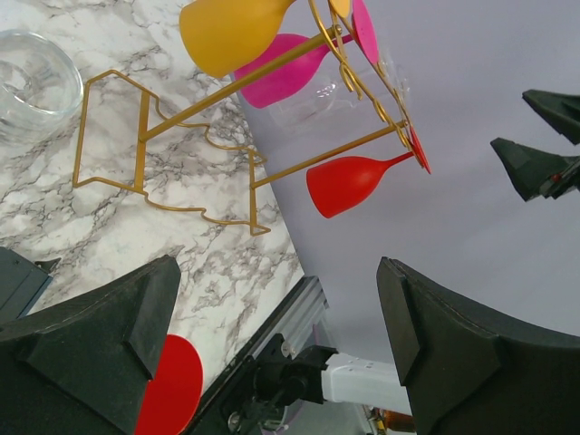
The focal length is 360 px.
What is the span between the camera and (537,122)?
0.571 m

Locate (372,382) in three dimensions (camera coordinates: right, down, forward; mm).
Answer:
(113, 230, 505)

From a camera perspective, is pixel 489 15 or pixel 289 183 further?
pixel 289 183

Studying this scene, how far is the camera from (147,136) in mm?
459

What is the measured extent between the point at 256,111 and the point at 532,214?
22.77 inches

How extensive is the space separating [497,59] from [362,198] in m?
0.320

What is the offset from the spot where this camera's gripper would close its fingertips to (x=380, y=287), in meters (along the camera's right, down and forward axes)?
(0.045, 0.010, 0.006)

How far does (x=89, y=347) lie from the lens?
8.6 cm

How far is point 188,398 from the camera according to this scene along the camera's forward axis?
31.9 cm

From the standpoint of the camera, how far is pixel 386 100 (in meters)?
0.662

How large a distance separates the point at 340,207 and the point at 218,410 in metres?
0.362

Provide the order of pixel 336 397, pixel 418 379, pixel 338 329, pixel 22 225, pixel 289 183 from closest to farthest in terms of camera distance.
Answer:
pixel 418 379, pixel 22 225, pixel 336 397, pixel 289 183, pixel 338 329

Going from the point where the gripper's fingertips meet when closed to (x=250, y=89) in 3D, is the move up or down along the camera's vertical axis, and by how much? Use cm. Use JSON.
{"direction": "up", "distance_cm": 19.1}

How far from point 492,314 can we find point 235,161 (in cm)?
65.3

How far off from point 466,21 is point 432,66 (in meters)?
0.079

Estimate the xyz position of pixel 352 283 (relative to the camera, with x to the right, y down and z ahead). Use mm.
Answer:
(139, 145, 840)

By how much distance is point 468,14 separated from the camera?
1.842 ft

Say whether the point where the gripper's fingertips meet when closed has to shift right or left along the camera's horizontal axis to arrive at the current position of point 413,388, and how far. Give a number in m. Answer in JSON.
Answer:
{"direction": "right", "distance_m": 0.045}

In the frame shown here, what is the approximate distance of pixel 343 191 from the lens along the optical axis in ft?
1.728

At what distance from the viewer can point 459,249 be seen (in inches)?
27.65

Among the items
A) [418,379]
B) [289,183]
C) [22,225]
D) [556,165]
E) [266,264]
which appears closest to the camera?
[418,379]

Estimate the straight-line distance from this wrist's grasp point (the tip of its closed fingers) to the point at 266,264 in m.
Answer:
0.585

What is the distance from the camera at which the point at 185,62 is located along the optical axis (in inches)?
25.02

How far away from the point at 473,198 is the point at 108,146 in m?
0.615

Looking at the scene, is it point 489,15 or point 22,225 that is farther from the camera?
point 489,15

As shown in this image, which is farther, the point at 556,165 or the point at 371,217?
the point at 371,217

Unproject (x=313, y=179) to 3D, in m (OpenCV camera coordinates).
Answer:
(0.031, -0.064, 0.543)
